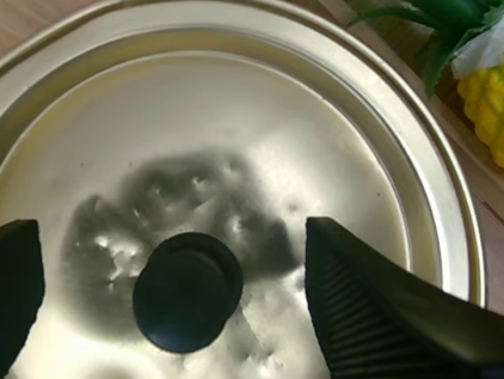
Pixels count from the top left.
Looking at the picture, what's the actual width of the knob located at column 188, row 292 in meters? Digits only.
0.023

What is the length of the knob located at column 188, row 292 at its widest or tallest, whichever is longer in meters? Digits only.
0.033

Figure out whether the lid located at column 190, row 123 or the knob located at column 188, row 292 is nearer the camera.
knob

